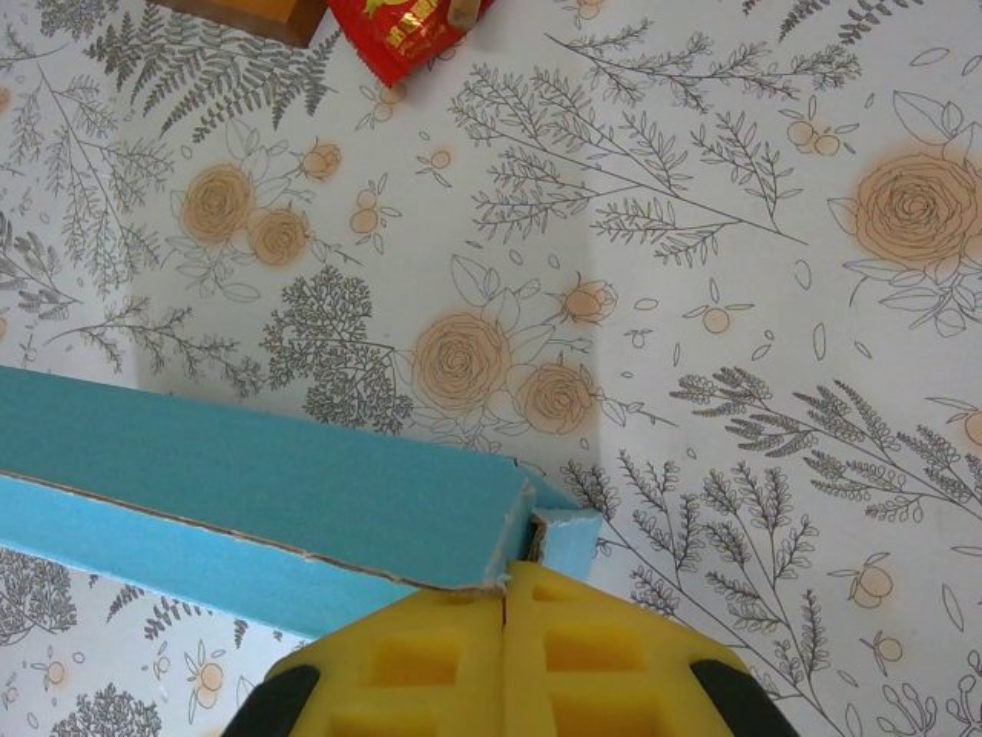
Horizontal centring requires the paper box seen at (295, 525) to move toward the right.
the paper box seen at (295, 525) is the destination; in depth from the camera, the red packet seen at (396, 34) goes closer
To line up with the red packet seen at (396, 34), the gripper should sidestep left.
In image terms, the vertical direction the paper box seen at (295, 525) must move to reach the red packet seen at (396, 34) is up.
